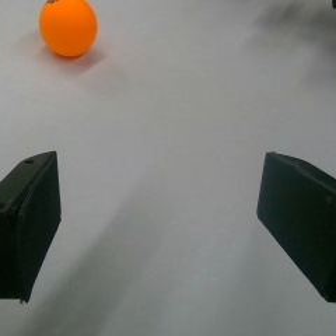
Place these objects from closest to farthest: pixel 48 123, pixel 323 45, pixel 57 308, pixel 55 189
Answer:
pixel 55 189 → pixel 57 308 → pixel 48 123 → pixel 323 45

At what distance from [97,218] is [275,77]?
196 mm

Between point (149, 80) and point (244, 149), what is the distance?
8.4 cm

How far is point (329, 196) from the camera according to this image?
0.08 m

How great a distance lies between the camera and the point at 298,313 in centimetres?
15.0

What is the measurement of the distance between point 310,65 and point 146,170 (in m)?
0.20

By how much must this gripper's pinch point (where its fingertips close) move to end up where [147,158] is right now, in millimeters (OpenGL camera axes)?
(-8, 7, -68)

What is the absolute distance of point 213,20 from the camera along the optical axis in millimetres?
299

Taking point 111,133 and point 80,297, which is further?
point 111,133

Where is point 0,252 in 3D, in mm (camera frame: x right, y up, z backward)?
(-38, -19, -64)

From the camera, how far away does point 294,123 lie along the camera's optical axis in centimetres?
23.3

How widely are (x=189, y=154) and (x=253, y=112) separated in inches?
2.77

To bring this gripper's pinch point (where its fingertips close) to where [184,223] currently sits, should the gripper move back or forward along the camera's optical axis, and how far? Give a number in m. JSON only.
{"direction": "forward", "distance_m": 0.050}

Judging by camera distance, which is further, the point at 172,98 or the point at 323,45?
the point at 323,45

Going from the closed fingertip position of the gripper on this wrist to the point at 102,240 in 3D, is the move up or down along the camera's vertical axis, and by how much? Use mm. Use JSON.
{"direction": "down", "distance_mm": 33}

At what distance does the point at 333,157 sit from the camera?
0.22 metres

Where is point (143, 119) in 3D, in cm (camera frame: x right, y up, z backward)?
(-1.7, 3.1, -19.8)

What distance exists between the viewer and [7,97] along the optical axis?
0.592ft

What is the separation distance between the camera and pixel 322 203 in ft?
0.27

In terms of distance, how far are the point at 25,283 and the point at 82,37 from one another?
175 millimetres

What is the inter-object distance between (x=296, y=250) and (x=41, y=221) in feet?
0.23

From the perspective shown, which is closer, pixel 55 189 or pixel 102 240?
pixel 55 189

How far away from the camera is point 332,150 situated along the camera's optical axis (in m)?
0.23

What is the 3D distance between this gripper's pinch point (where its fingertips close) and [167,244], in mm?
54

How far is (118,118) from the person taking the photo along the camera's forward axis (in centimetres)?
19.3

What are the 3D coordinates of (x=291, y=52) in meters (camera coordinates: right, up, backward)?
(0.113, 0.107, -0.296)

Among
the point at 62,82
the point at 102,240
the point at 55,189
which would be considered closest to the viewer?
the point at 55,189
